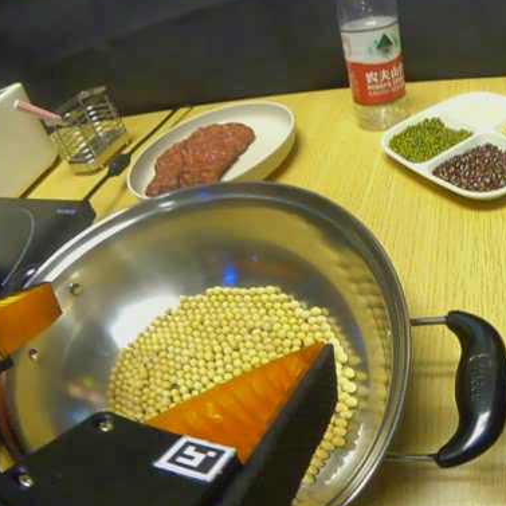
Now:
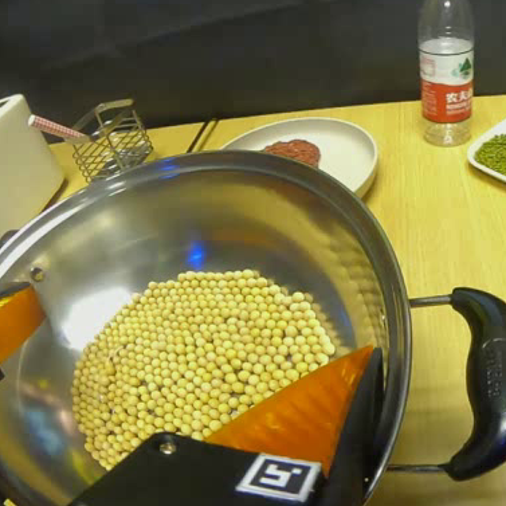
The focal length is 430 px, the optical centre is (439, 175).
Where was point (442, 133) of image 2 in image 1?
[376, 117]
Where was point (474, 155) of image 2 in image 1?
[390, 139]
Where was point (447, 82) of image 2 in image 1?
[365, 61]
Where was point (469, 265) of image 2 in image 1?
hidden
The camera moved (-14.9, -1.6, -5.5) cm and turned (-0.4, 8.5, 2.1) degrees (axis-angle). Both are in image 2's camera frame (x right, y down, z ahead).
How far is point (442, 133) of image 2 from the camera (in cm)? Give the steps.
Match in image 1: (376, 117)
Lens distortion: too large to triangulate
Depth ≈ 49.9 cm
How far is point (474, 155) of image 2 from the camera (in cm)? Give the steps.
Match in image 1: (390, 139)
Lens distortion: too large to triangulate
Depth ≈ 46.5 cm
